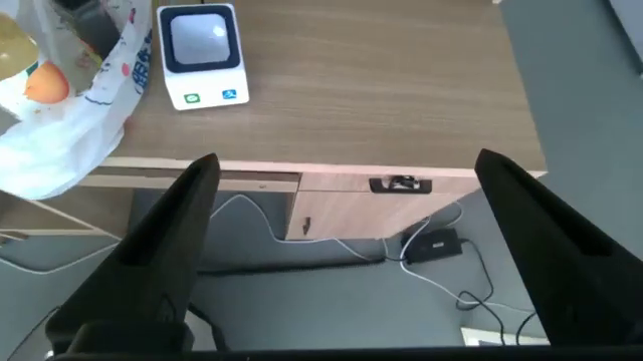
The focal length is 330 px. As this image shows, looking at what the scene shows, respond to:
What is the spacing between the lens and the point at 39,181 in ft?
1.080

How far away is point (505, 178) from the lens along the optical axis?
0.105 m

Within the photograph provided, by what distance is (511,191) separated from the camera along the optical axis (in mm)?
104

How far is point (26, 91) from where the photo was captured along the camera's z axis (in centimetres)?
29.4

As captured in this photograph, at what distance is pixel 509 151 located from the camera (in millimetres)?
443

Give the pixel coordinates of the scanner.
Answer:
(201, 55)

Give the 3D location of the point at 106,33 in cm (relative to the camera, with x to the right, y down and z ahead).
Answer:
(-24.4, -16.8, 37.4)

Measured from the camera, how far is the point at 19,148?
30.0cm

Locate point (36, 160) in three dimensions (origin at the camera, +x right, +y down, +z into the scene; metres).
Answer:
(-0.274, -0.018, 0.315)

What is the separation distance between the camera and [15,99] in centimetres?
29.3

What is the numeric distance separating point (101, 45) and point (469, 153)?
47.2cm

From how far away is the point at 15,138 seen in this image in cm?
29.5

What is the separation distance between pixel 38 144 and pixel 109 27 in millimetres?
154
